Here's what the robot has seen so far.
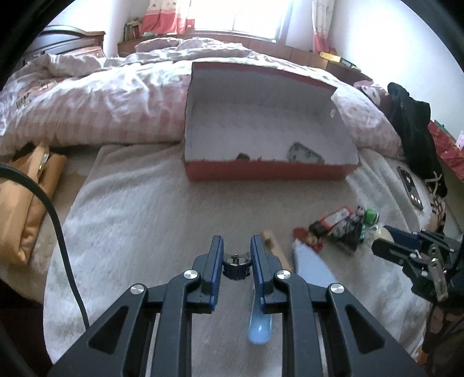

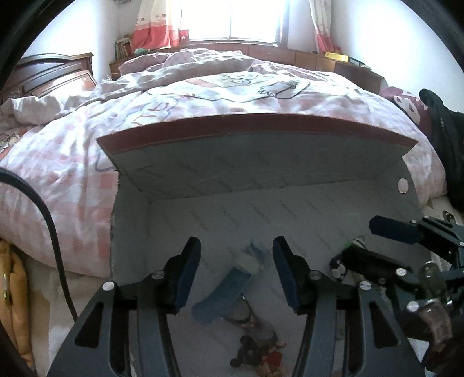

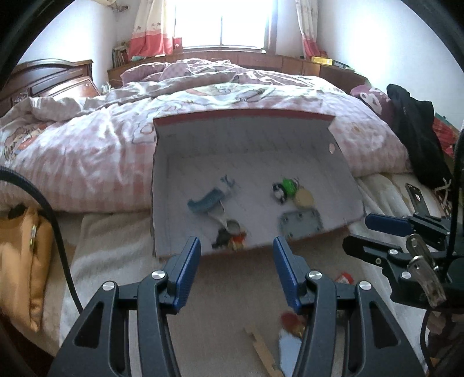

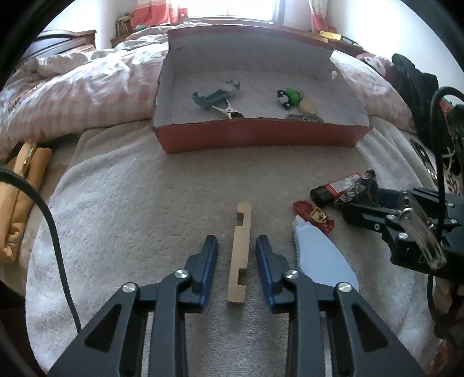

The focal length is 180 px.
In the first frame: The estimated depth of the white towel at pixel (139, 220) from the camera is 7 in.
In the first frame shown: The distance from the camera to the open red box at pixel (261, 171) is 9 in.
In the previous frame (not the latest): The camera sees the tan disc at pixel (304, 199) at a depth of 10 in.
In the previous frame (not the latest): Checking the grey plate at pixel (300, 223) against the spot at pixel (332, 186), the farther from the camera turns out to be the spot at pixel (332, 186).
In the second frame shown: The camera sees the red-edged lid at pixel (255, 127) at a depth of 4 in.
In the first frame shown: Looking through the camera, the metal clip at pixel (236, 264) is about 4 in away.
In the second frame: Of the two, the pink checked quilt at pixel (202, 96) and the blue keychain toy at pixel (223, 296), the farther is the pink checked quilt.
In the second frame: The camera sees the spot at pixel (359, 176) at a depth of 7 in.
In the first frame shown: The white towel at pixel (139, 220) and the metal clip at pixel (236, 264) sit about 5 in from each other.
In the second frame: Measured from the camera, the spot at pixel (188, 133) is 3 in away.
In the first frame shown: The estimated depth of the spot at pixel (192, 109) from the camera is 11 in.
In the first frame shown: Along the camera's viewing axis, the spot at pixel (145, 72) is 13 in out.
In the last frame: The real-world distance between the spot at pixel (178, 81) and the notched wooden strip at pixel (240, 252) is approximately 10 in.
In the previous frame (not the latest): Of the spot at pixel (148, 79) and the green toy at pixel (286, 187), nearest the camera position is the green toy at pixel (286, 187).
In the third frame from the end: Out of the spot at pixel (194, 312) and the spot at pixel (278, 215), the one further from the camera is the spot at pixel (278, 215).
